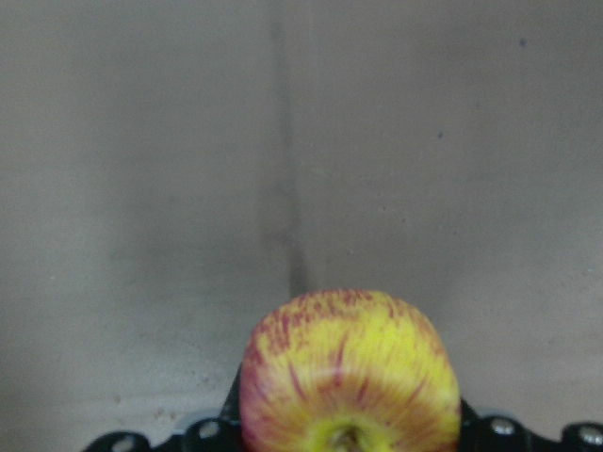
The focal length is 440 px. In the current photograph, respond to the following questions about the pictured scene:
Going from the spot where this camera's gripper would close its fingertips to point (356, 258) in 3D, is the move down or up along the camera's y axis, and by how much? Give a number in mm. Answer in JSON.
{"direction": "up", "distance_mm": 45}

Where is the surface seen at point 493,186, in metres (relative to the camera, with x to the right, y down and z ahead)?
(0.078, -0.017, 0.179)

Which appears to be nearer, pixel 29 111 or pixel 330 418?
pixel 330 418

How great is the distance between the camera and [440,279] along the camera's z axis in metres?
0.184

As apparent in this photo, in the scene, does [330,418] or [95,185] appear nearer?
[330,418]

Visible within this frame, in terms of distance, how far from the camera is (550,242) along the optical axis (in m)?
0.182

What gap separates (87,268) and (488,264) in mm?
169

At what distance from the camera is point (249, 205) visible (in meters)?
0.180

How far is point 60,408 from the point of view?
192 millimetres

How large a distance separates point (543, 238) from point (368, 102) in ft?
0.302

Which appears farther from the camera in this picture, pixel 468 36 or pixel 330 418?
pixel 468 36

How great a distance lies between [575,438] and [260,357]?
80 millimetres

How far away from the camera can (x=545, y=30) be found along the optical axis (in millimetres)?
172

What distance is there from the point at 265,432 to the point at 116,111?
0.444ft

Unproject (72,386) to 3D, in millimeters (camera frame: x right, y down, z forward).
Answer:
(-101, 70, 191)

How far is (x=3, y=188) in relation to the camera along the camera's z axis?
18.1 cm

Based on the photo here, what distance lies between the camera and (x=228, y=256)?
18.3cm

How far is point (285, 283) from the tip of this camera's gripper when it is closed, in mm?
46

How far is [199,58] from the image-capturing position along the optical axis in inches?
6.83

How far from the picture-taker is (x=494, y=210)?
0.180 m

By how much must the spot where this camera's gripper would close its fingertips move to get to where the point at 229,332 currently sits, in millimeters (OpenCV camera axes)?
(-44, -13, 27)

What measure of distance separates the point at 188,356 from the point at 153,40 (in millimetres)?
131

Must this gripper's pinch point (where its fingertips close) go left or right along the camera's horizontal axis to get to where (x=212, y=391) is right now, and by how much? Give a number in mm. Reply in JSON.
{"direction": "left", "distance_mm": 51}

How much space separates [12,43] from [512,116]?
20.2 cm

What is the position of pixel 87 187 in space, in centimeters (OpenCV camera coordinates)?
(-8.9, -1.6, 18.1)
